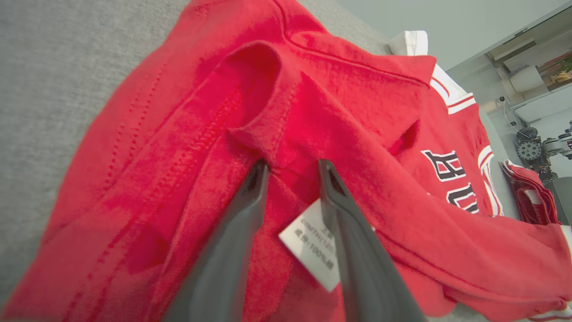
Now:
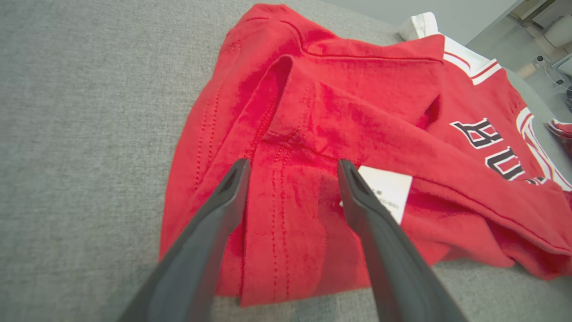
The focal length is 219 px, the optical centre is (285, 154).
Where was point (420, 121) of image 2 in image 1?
[394, 145]
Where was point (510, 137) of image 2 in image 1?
[471, 173]
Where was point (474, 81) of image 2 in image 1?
[449, 110]
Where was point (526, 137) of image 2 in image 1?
[484, 174]
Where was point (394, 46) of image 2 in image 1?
[385, 58]
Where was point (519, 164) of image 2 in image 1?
[475, 202]
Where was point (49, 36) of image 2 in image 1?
out of view
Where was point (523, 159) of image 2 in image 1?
[479, 197]
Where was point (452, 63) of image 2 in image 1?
[434, 88]
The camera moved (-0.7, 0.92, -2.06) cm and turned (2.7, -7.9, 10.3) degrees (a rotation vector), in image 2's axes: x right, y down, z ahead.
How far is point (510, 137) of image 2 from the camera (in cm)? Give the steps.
In image 1: (471, 173)
Lens distortion: too large to triangulate
Estimated depth: about 21.5 cm
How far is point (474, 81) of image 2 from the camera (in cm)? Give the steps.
In image 1: (449, 110)
Lens distortion: too large to triangulate
Estimated depth: about 24.8 cm
